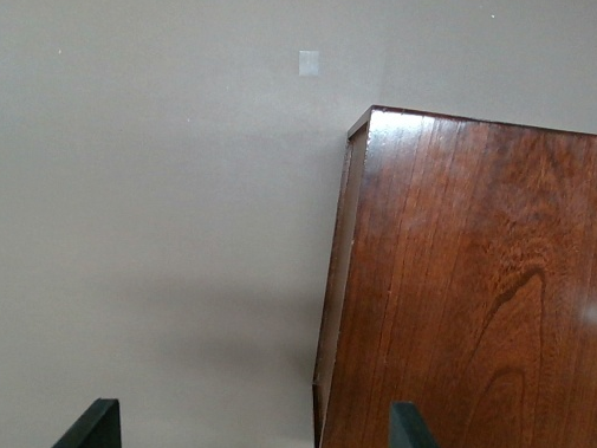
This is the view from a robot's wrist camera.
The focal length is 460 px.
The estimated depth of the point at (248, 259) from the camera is sixty centimetres.
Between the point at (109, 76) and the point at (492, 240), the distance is forty-nine centimetres.
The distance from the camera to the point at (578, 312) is thirty-nine centimetres.
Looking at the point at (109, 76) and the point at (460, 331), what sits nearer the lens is the point at (460, 331).
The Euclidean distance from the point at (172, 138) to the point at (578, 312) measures forty-eight centimetres.
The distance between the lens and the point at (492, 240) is thirty-eight centimetres.
